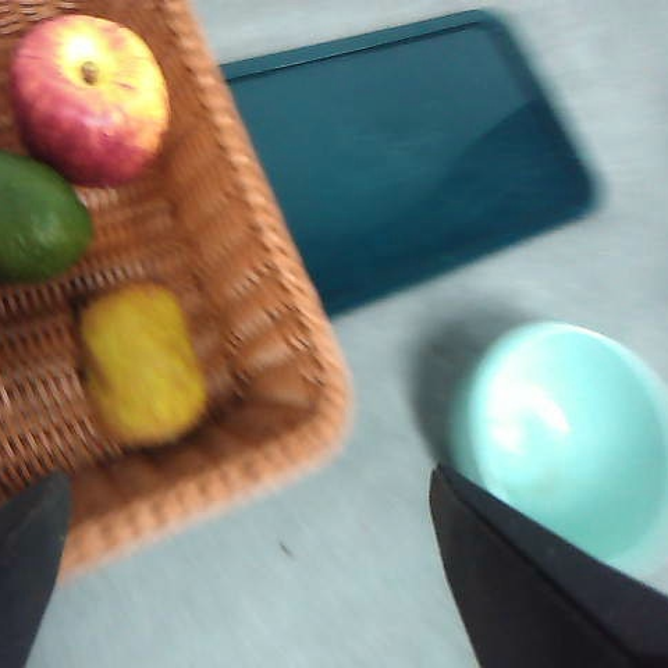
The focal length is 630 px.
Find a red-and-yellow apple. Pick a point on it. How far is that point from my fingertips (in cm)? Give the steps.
Where the fingertips would meet: pixel (257, 486), depth ≈ 12.3 cm
Red-and-yellow apple: pixel (91, 98), depth ≈ 26.7 cm
Ahead = object depth - fingertip depth = 26.7 - 12.3 = 14.4 cm
Right of the fingertips ≈ -6.9 cm
Down from the fingertips ≈ -13.0 cm
Straight-line distance = sqrt(ahead^2 + right^2 + down^2) = sqrt(14.4^2 + (-6.9)^2 + (-13.0)^2) = 20.6 cm
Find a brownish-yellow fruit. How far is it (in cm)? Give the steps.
Pixel: (142, 365)
Edges: (86, 384), (193, 349)
Apparent span = sqrt((193 - 86)^2 + (384 - 349)^2) = 113 px
Physical span ≈ 4.9 cm
Distance = focal length * physical span / apparent span = 630 * 4.9 / 113 = 27.3 cm
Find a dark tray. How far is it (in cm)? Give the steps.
Pixel: (409, 155)
Edges: (371, 32), (464, 263)
Apparent span = sqrt((464 - 371)^2 + (263 - 32)^2) = 249 px
Physical span ≈ 16.5 cm
Distance = focal length * physical span / apparent span = 630 * 16.5 / 249 = 41.7 cm
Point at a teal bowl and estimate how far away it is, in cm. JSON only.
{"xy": [576, 439], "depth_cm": 37.8}
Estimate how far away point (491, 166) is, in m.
0.409
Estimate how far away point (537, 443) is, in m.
0.373
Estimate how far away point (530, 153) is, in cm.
42.1
